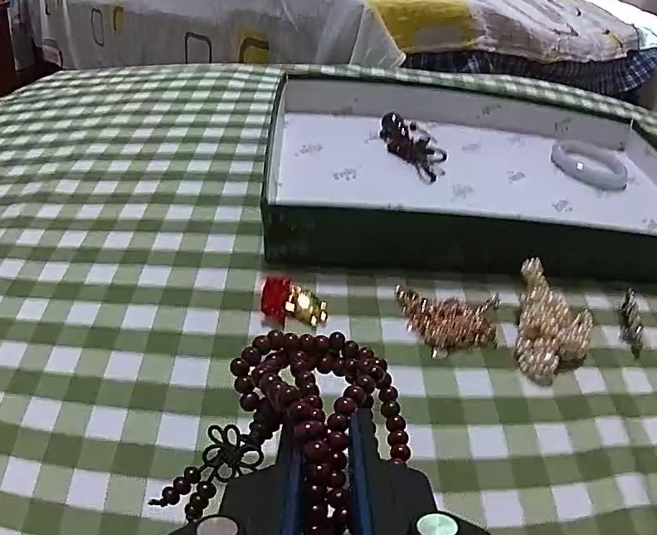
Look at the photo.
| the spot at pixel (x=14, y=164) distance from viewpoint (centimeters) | 33.4 |
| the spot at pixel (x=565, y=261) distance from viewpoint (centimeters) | 25.4 |
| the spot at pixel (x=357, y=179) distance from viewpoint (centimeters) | 32.5 |
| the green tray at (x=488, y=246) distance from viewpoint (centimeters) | 24.7 |
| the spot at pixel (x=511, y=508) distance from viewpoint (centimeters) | 15.6 |
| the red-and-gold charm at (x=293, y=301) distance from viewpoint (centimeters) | 22.7 |
